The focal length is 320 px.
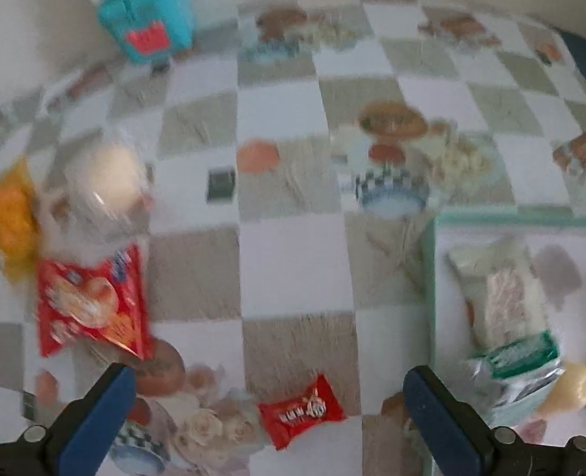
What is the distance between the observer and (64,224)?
0.226 m

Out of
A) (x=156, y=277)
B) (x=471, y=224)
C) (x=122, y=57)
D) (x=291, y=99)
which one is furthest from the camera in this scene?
(x=122, y=57)

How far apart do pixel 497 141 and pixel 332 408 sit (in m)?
0.232

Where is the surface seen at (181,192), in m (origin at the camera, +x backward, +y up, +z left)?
(-0.222, 0.034, 0.080)

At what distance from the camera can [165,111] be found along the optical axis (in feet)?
0.831

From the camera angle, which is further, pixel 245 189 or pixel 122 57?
pixel 122 57

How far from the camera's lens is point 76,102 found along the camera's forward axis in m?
0.283

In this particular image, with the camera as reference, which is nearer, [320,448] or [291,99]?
[320,448]

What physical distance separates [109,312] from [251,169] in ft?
0.439

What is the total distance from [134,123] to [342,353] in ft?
0.837

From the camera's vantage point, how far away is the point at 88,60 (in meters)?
0.310

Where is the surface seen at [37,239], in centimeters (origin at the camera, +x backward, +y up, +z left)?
(-21.1, 0.5, 21.6)

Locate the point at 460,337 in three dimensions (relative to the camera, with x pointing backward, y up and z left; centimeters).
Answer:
(-16.8, -5.7, -10.2)

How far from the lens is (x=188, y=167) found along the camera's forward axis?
9.00 inches

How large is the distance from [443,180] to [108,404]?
226 millimetres

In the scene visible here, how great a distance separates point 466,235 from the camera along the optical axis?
18.3 cm

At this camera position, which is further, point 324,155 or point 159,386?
point 324,155

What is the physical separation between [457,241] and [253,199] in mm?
135

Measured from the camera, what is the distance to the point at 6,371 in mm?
185

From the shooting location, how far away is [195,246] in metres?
0.206

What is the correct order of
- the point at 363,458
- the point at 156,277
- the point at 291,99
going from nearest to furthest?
the point at 363,458 < the point at 156,277 < the point at 291,99

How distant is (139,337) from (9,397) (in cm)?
17.4

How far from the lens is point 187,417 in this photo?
6.63 inches
